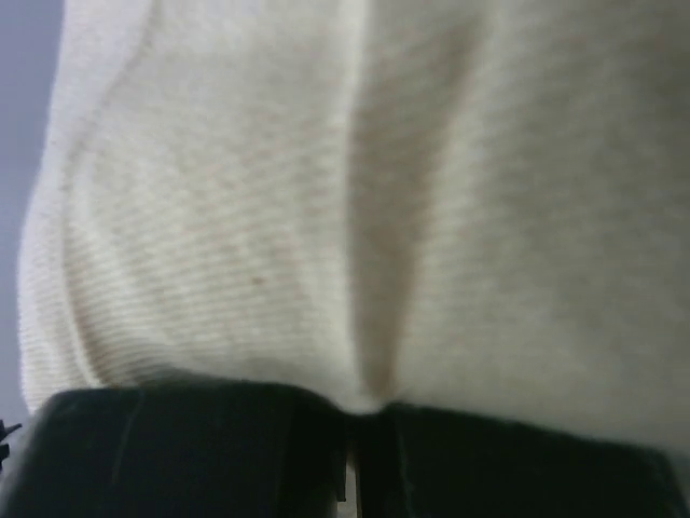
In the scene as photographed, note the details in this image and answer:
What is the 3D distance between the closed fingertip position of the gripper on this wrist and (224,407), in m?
0.116

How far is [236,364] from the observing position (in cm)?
7.5

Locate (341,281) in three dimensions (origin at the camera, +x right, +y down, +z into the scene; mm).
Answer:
(-2, 2, 64)

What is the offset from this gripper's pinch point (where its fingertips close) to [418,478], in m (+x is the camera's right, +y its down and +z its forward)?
(0.007, -0.001, -0.116)

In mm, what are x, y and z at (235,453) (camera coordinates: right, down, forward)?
(-9, 14, 31)

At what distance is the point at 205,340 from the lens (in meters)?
0.074

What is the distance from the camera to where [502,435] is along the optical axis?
0.107 feet

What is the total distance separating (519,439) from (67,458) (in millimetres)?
34

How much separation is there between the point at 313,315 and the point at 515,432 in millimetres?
39

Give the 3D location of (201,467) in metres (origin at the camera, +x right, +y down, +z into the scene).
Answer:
(-0.011, 0.015, 0.030)

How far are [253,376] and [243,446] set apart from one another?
0.046 metres

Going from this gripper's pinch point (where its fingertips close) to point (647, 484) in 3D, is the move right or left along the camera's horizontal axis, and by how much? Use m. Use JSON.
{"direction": "right", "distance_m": 0.022}

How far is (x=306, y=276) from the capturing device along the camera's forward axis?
0.067 m

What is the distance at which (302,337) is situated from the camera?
2.71 inches

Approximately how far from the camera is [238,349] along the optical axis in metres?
0.073

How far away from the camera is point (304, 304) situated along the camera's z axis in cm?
6.7

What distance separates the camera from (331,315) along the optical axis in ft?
0.216

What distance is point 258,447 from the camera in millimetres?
34
